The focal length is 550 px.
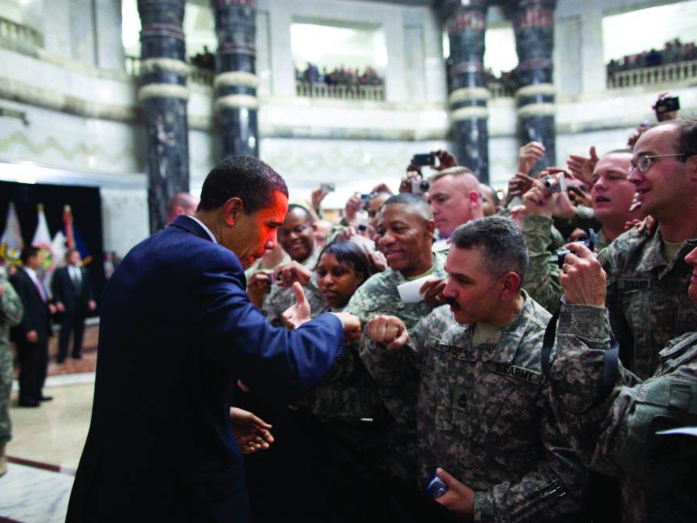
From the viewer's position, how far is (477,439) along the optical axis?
181 centimetres

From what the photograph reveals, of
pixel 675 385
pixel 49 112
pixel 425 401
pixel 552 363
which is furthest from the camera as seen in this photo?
pixel 49 112

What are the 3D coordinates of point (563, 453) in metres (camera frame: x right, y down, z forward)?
(0.65, 0.58, 1.66)

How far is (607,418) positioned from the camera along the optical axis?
1.49 metres

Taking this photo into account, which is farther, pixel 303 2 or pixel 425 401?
pixel 303 2

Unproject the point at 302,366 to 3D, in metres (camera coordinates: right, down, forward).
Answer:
(-0.13, 0.29, 1.52)

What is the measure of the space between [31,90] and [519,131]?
10.7 m

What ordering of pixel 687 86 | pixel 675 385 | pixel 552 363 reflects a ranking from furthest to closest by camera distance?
1. pixel 687 86
2. pixel 552 363
3. pixel 675 385

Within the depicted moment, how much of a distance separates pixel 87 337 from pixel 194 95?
5.51m

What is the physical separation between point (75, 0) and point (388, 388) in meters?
11.1

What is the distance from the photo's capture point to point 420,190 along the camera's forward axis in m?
3.93

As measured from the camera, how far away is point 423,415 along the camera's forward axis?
204cm

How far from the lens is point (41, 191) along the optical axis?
9.98 metres

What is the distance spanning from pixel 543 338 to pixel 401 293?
0.77 metres

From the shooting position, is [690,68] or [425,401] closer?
[425,401]

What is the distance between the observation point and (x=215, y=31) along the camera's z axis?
37.5 ft

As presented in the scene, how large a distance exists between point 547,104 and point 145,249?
13322 millimetres

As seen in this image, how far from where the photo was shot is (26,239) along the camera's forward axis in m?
9.77

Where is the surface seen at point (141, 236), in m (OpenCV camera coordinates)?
(-4.33, -0.52, 11.34)

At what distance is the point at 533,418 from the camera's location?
1760 millimetres

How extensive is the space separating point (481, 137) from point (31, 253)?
33.0ft

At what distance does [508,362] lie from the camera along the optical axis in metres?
1.79

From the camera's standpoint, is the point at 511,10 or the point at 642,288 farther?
the point at 511,10
